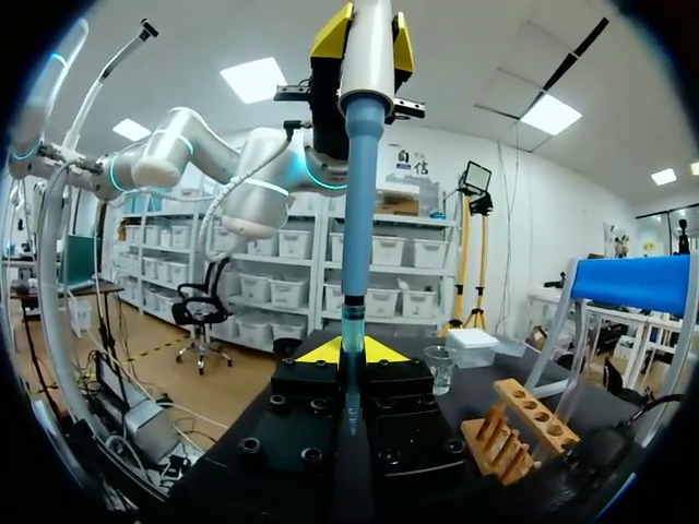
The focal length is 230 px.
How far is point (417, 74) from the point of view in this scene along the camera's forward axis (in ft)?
4.990

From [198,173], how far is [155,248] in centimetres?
122.5

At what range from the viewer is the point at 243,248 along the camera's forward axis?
1.988m

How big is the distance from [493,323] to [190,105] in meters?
4.407

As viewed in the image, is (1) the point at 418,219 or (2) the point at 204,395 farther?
(1) the point at 418,219

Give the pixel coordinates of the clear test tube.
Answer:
(350, 329)

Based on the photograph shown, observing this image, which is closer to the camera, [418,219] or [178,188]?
[418,219]

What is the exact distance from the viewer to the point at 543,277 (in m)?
2.176

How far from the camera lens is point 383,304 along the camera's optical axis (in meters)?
1.794

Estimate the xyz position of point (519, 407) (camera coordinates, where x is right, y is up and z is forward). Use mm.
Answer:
(188, -174, 166)

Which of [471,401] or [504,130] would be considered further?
[504,130]

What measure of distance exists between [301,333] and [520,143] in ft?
11.135

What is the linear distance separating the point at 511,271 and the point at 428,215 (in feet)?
3.951

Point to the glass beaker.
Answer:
(439,370)

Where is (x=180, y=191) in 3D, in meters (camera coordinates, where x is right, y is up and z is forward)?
(-1.950, 0.715, 1.991)

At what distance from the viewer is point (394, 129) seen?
2.395 metres

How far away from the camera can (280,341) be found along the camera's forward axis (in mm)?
1767

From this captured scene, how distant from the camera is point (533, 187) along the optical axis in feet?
7.332

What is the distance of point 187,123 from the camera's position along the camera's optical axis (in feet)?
1.144
